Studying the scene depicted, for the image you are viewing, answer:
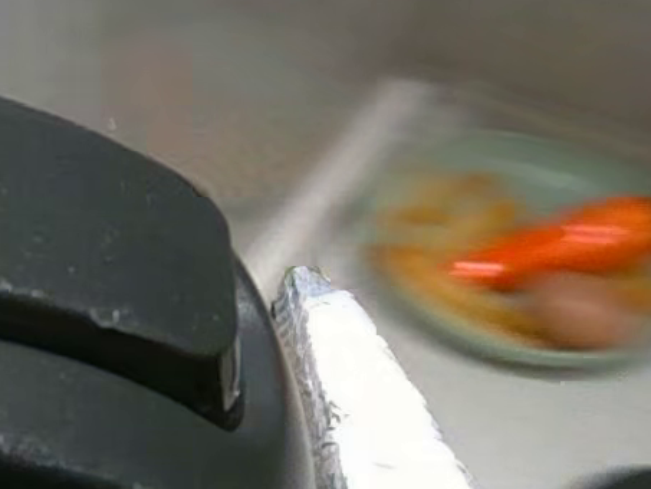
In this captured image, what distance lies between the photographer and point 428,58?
2.125 ft

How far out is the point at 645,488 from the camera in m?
0.534

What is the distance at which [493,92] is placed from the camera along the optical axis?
2.123 ft

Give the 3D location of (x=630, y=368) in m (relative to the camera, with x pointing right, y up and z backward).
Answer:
(0.175, -0.076, -0.603)

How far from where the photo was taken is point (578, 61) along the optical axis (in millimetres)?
619

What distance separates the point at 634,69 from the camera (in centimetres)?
61.2

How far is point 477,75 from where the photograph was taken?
25.36 inches

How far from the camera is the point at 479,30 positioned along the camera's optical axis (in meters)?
0.628

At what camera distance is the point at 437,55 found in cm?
64.4

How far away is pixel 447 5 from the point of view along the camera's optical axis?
62.3cm
